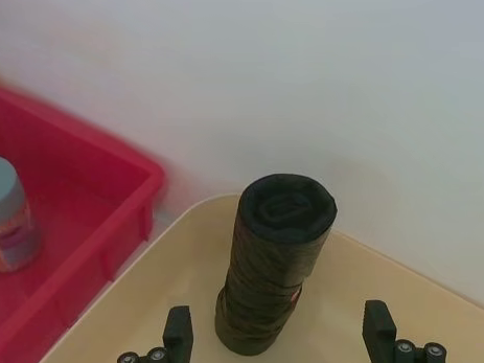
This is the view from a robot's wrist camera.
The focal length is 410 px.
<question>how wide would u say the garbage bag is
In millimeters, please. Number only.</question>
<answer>44</answer>
